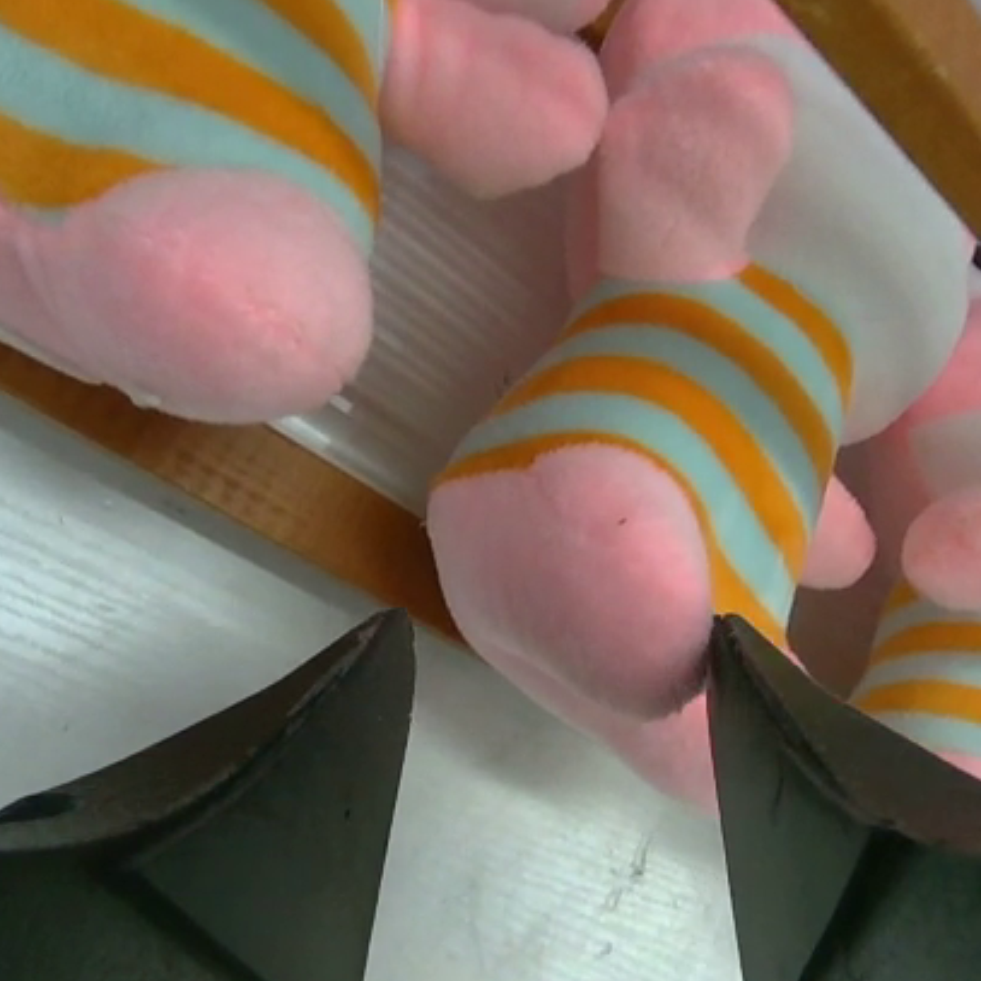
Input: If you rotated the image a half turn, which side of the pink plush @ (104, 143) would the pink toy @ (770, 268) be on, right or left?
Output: left
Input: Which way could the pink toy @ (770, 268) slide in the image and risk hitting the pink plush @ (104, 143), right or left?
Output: left
